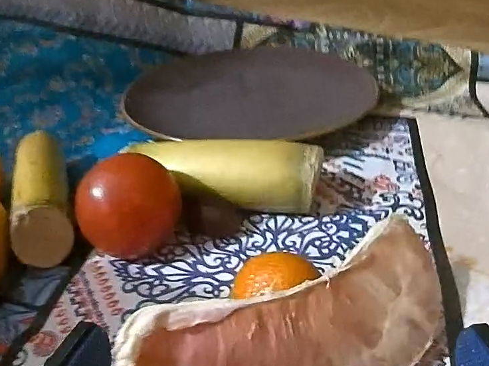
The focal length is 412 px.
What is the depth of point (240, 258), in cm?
18.0
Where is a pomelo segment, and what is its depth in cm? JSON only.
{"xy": [288, 352], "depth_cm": 10.8}
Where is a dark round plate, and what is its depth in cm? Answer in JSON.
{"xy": [251, 94], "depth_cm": 31.4}
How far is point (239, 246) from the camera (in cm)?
18.8
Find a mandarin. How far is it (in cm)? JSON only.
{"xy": [274, 275], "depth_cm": 13.2}
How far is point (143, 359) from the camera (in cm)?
9.6
